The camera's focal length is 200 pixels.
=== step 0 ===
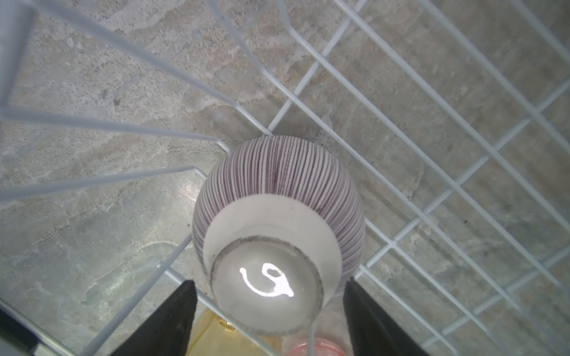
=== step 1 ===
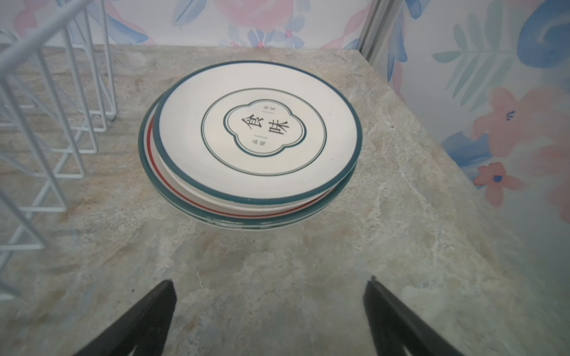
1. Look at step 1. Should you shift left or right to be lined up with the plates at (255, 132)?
left
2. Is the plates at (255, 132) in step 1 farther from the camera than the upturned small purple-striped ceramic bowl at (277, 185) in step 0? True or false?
true
